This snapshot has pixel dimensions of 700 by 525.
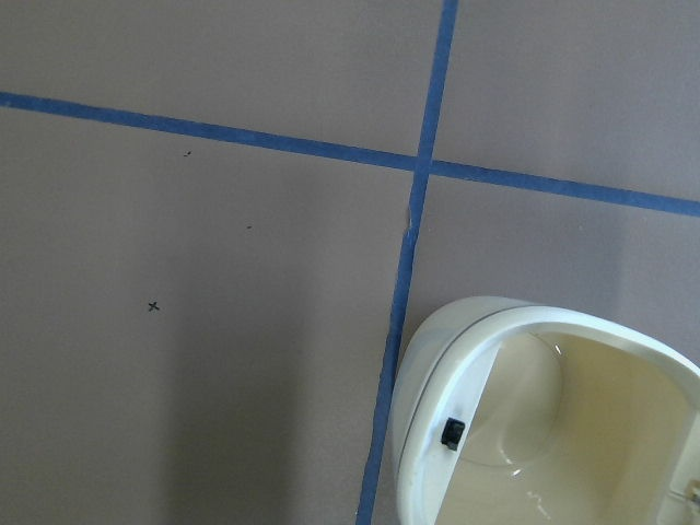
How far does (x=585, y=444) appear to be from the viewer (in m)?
0.32

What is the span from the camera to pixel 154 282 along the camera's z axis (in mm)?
349

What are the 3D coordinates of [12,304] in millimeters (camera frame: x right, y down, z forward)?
(-236, 31, 351)

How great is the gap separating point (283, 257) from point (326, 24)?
6.36 inches

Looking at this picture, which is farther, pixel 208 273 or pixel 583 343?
pixel 208 273

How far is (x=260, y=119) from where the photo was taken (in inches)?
13.62

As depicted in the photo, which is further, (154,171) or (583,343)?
(154,171)

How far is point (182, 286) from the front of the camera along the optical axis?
13.75 inches

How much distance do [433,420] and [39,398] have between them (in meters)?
0.29

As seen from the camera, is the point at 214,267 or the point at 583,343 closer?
the point at 583,343

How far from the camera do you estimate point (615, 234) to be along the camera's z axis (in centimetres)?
34.5

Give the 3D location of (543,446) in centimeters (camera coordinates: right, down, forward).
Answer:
(13.0, 12.6, 34.3)

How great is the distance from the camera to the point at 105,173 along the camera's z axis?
0.35 meters

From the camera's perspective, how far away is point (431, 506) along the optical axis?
0.22m

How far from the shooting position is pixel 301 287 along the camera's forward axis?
1.143 ft

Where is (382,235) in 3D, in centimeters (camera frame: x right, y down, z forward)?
(2.1, -1.7, 34.7)

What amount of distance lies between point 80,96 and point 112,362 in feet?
0.61

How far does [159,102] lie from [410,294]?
0.713 feet

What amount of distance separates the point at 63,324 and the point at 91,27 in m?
0.20

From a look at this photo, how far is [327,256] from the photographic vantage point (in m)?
0.35

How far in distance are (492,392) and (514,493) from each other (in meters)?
0.07
